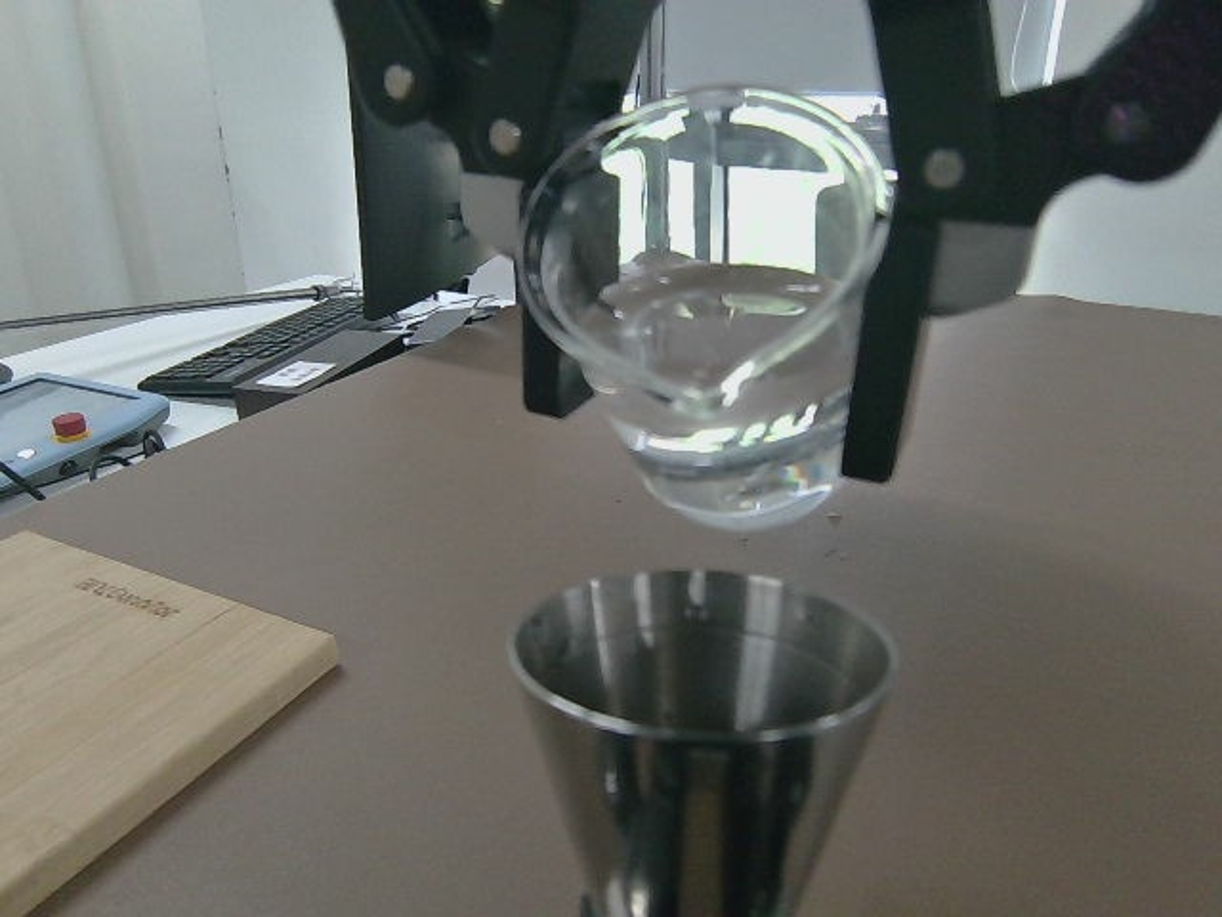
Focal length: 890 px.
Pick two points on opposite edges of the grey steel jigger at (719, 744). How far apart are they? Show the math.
Real span ≈ 3.7 cm
Opposite edges: (543, 744), (863, 744)
Span in the image = 863 − 543 = 320 px
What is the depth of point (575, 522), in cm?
57.6
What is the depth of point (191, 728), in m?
0.37
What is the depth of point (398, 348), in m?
1.10
